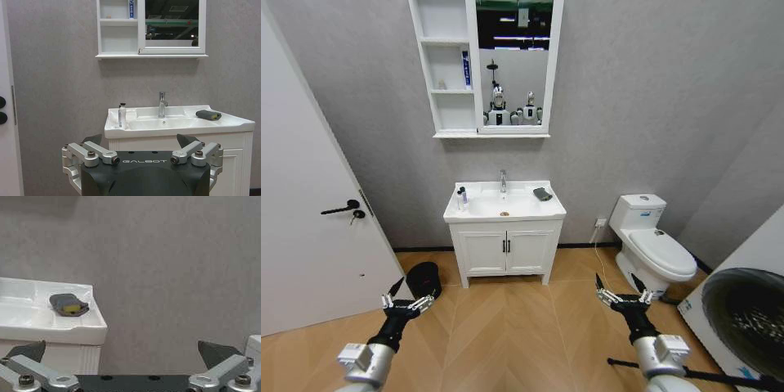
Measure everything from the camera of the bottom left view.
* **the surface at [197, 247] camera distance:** 1.33 m
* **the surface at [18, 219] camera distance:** 1.17 m
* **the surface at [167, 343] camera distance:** 1.39 m
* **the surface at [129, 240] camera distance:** 1.27 m
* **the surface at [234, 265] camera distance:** 1.38 m
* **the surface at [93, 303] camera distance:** 1.10 m
